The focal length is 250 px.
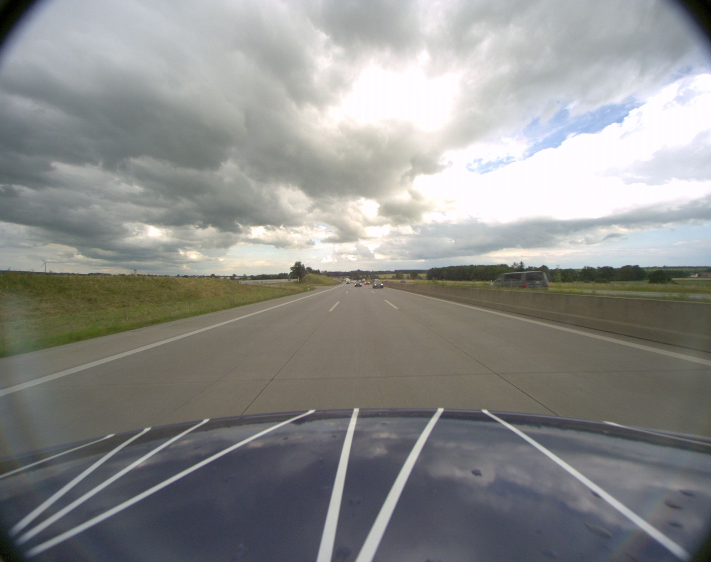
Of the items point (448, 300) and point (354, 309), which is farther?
point (448, 300)

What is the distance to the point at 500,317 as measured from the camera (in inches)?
395

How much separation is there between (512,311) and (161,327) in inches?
570

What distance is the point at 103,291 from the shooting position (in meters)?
29.9

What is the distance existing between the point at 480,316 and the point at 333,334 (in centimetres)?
647

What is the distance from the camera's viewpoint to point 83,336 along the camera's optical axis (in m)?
7.90

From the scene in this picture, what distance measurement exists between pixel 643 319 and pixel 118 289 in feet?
151

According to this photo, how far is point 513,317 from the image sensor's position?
9888mm

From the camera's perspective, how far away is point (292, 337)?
765 centimetres

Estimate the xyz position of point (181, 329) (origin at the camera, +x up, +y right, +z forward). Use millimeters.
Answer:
(-1745, -6763, 9615)

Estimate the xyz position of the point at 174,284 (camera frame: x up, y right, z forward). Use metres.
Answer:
(-0.18, -32.00, 43.67)

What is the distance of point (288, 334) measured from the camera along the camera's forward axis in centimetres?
816

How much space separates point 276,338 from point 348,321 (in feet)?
11.4

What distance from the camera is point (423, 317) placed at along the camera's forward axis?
10.7 metres

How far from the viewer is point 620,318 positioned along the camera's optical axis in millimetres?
6202

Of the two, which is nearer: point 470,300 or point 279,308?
point 470,300

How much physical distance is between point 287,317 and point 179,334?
4.33 meters

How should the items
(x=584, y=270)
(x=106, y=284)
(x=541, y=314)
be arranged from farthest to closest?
(x=106, y=284), (x=584, y=270), (x=541, y=314)

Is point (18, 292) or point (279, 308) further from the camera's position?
point (18, 292)

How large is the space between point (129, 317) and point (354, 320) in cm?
2202

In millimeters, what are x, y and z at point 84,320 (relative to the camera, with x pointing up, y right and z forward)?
(-2936, -21733, 19926)

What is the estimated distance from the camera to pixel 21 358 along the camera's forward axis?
607 centimetres

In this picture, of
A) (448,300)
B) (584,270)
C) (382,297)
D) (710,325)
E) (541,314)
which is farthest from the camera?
(382,297)
